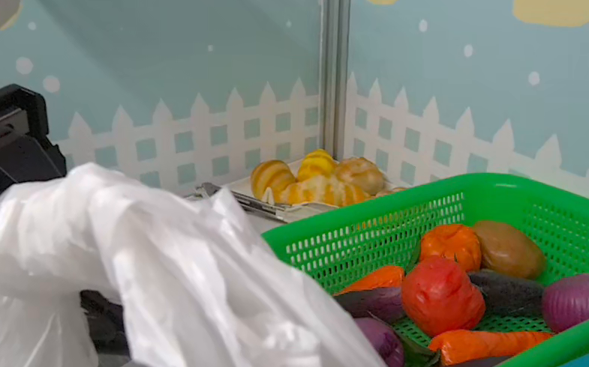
**Work out how far the spot at (268, 49) is from the camera's viewpoint. Answer in cm.**
81.8 centimetres

**What is the Euclidean distance between the spot at (444, 76) and the spot at (351, 107)? Answer in cm.**
21.2 centimetres

**Camera-to-spot at (111, 231) range? Answer in cm.**
9.6 centimetres

**What is the range offset of the spot at (351, 107) behind the spot at (107, 73)? Answer in cm.**
18.9 centimetres

**How far away does the spot at (335, 98) sit from the point where this was shot? Answer in cm.**
88.8 centimetres

